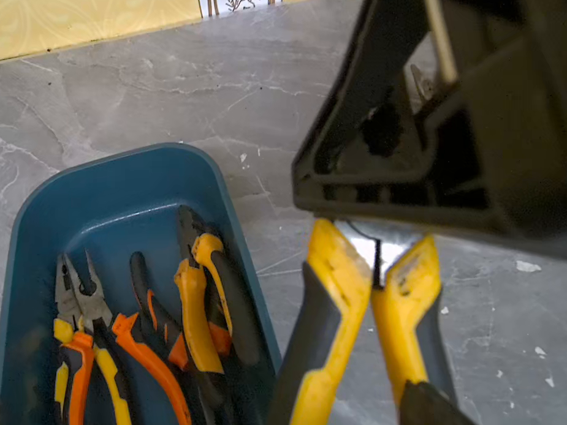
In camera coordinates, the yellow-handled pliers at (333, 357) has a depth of 105 mm.
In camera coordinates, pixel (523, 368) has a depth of 308 mm.
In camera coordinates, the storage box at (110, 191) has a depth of 331 mm.
